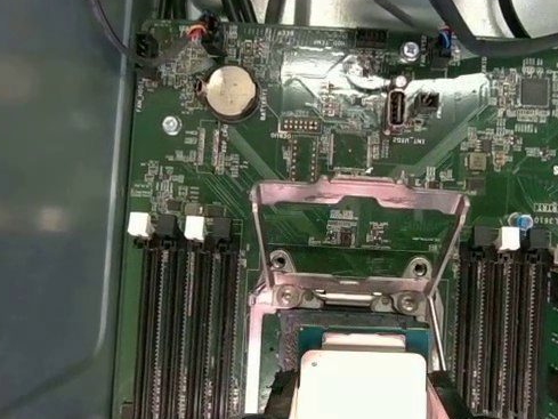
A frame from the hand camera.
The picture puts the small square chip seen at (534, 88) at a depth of 0.184 meters.
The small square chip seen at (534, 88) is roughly 0.012 meters across.
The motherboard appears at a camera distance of 0.182 meters.
